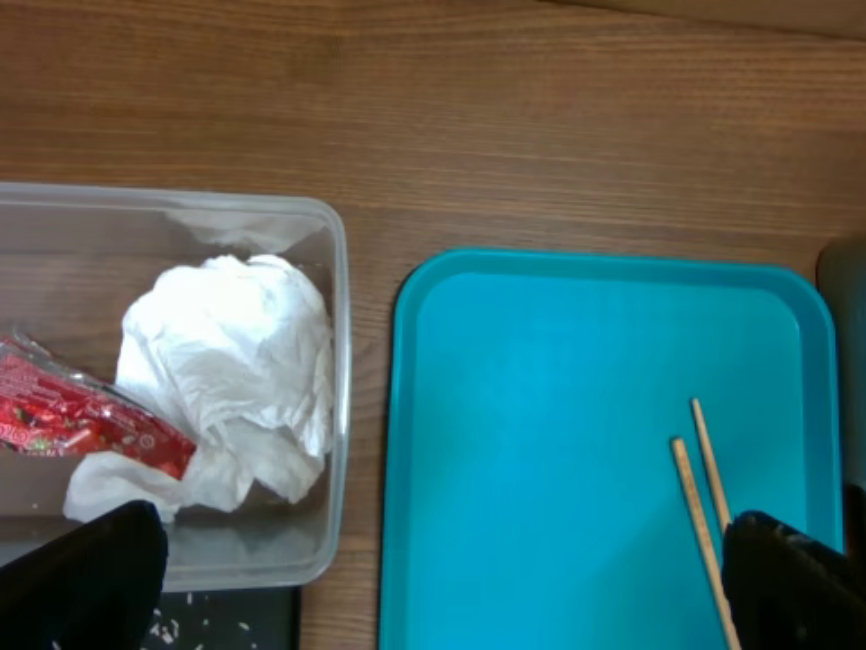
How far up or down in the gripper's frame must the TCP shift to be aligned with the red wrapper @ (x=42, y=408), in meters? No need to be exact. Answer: 0.11 m down
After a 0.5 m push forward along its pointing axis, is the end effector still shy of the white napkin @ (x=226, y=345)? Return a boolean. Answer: false
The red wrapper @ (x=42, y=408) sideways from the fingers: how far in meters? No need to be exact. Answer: 0.23 m left
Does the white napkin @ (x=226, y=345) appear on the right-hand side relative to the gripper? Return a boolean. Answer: false
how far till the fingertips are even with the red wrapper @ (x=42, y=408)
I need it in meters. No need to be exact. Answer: about 0.20 m
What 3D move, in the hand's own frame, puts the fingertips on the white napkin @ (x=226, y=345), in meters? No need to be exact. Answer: 0.13 m left, 0.09 m down and 0.24 m forward
